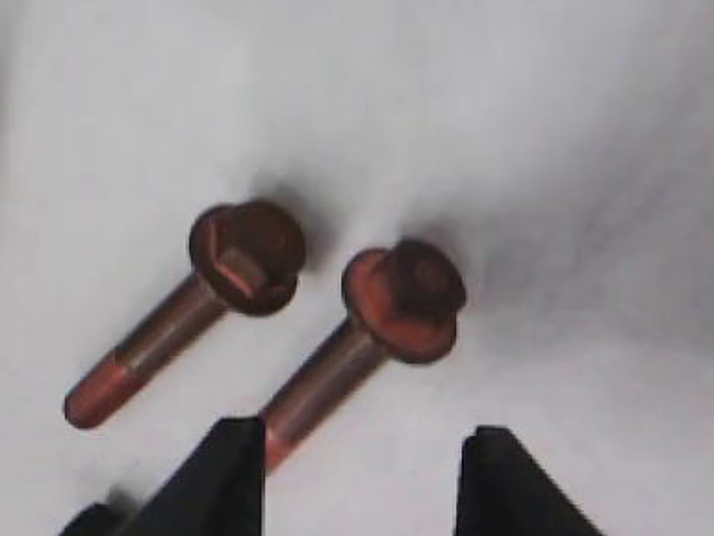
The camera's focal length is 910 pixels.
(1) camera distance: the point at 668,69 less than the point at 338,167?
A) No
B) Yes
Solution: B) Yes
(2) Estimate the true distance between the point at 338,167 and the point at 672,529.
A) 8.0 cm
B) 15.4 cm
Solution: A) 8.0 cm
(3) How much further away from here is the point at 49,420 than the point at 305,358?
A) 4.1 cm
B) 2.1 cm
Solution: A) 4.1 cm
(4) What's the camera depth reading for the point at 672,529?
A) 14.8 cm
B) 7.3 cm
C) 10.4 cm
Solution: A) 14.8 cm
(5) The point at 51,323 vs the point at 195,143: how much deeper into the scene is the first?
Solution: 3.4 cm
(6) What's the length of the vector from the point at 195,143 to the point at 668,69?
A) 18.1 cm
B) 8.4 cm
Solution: B) 8.4 cm
